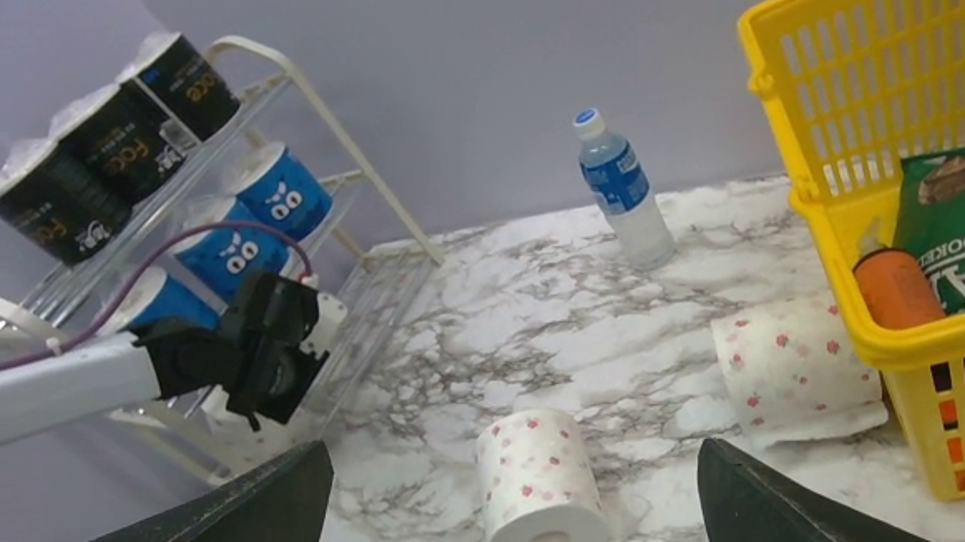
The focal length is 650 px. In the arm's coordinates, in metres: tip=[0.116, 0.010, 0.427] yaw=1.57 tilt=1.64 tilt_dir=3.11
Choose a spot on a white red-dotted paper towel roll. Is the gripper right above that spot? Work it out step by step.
White red-dotted paper towel roll: pixel (543, 517)
Going straight down, the gripper lands: below the picture
Gap right in the picture ≈ -0.149 m
Gap up in the picture ≈ 0.208 m
Picture right, in the arm's axes = (cos(yaw), sin(yaw)) = (cos(1.57), sin(1.57)) = (0.001, 1.000)
Picture up, in the arm's axes = (-sin(yaw), cos(yaw)) = (-1.000, 0.001)
Move = gap right × picture right + gap up × picture up = -0.149 × (0.001, 1.000) + 0.208 × (-1.000, 0.001) = (-0.208, -0.149) m
Target = tip + move = (0.116, 0.010) + (-0.208, -0.149) = (-0.092, -0.139) m
Distance to move = √((-0.208)² + (-0.149)²) = 0.256 m
Lined up (within 0.02 m)? 0.256 ≥ 0.02, so no
